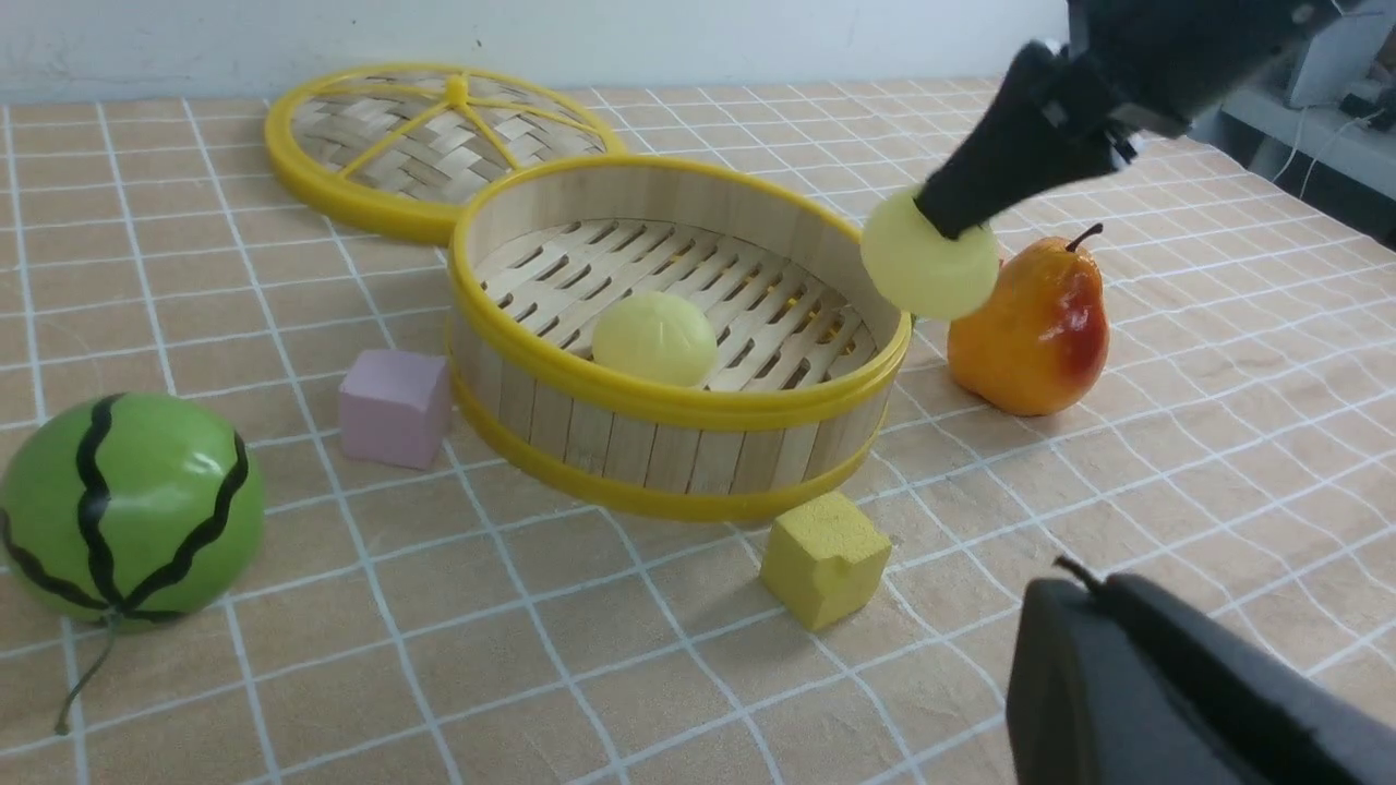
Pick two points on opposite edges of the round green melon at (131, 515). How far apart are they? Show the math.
Real size: about 7.3 cm
Edges: (131, 393), (131, 628)
Size in the image = 628 - 393 = 235 px
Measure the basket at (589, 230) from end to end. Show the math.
Real size: about 19.2 cm
Edges: (457, 308), (897, 371)
Size in the image = sqrt((897 - 457)^2 + (371 - 308)^2) = 444 px
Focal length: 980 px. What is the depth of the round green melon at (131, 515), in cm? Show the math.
Depth = focal length * real size / size in the image = 980 * 7.3 / 235 = 30.4 cm
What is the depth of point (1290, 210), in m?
0.961
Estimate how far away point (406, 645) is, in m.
0.345
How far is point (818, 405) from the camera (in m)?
0.407
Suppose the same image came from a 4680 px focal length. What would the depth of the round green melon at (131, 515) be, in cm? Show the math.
Depth = focal length * real size / size in the image = 4680 * 7.3 / 235 = 145.4 cm
